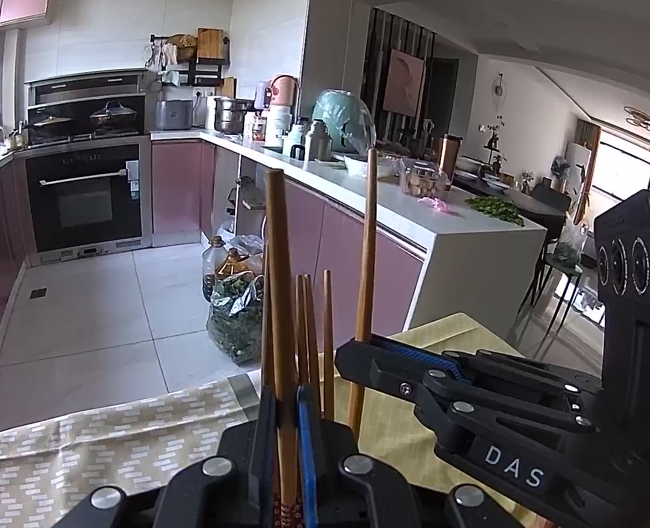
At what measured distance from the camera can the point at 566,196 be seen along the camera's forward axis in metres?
2.442

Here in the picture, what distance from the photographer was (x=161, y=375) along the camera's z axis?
1.273 m

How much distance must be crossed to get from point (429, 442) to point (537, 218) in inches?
75.73

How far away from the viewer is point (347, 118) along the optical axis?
1.597m

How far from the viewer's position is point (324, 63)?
1.682m

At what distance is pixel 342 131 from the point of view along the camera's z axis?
161.1cm

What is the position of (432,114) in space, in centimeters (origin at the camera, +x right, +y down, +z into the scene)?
(130.0, -179.7, 392.9)

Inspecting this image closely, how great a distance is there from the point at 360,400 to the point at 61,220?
93.44 inches

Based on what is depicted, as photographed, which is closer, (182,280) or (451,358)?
(451,358)

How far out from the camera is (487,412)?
0.329 ft

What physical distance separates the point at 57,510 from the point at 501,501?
0.408 m

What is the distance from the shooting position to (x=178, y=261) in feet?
7.018

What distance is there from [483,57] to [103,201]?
458.8cm

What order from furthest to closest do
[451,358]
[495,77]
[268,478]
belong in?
[495,77] → [451,358] → [268,478]

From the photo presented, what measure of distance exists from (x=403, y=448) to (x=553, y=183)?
7225 mm

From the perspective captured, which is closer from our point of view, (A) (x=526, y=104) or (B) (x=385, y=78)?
(B) (x=385, y=78)

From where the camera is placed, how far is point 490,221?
3.059 feet

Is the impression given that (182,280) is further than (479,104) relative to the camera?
No

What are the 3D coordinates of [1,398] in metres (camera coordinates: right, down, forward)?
(-1.259, 0.495, 0.911)

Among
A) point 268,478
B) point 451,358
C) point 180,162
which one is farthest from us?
point 180,162

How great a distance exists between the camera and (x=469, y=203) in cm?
108.9

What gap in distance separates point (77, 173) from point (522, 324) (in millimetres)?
3289

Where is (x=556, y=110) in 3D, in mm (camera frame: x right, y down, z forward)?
(4221, -2865, 5108)
